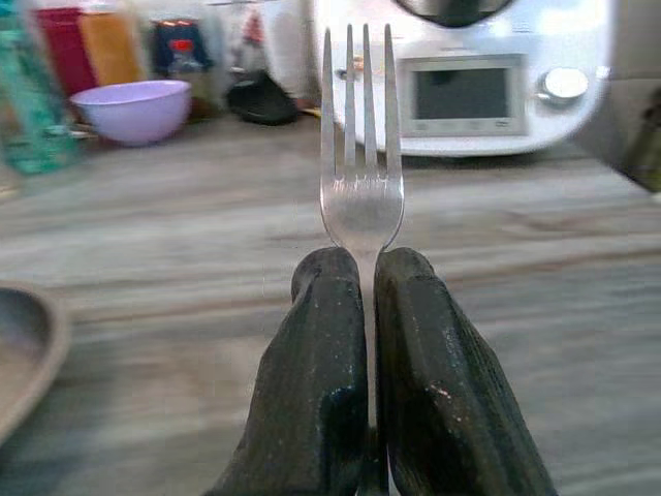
<question>What is the depth value of the fork at (362, 212)?
[A] 7.4 cm
[B] 11.3 cm</question>
<answer>[B] 11.3 cm</answer>
<question>Which one is more distant from the lens: the spot at (156, 98) or the spot at (216, 215)?
[A] the spot at (216, 215)
[B] the spot at (156, 98)</question>
<answer>[B] the spot at (156, 98)</answer>
<question>What is the depth value of the spot at (71, 224)?
[A] 34.4 cm
[B] 56.4 cm</question>
<answer>[A] 34.4 cm</answer>
<question>Which is farther away in this picture, the spot at (181, 119) or the spot at (34, 473)?
[A] the spot at (181, 119)
[B] the spot at (34, 473)</question>
<answer>[A] the spot at (181, 119)</answer>
<question>How far into the scene is the spot at (573, 340), counting from the camera?
[A] 9.1 cm
[B] 20.0 cm</question>
<answer>[B] 20.0 cm</answer>
